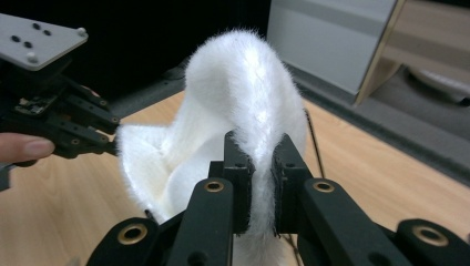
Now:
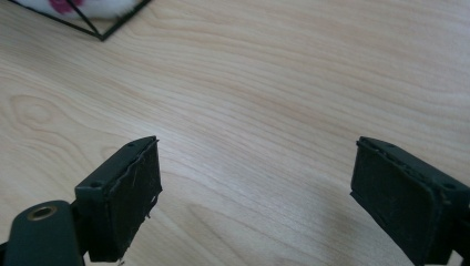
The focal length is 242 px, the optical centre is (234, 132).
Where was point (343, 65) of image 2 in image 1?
out of view
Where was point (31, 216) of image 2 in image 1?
on the gripper
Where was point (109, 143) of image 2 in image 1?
out of view
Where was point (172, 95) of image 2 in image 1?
out of view
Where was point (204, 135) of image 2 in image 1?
out of view
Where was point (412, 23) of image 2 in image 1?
out of view
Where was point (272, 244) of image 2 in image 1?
out of view
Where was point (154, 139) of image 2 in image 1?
on the gripper
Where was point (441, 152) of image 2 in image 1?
out of view
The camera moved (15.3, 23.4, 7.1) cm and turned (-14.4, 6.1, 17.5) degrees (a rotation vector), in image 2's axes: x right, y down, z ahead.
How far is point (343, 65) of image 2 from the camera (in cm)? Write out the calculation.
Match in image 1: out of view, so can't triangulate
Depth by eye: about 15.9 cm
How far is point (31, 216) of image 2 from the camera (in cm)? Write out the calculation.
Match in image 1: it moves with the camera, so can't triangulate
Depth by eye: about 5.7 cm
